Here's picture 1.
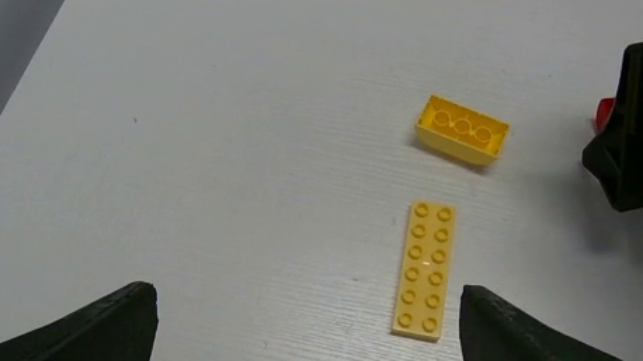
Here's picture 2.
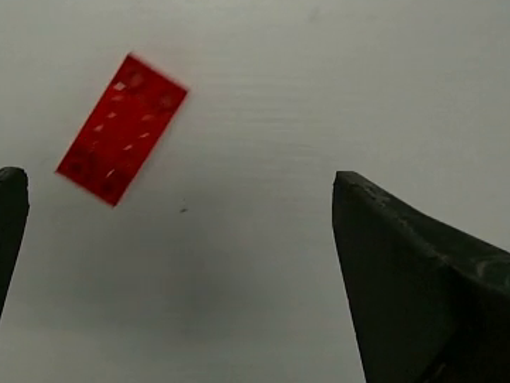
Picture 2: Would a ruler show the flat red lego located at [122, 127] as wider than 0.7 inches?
Yes
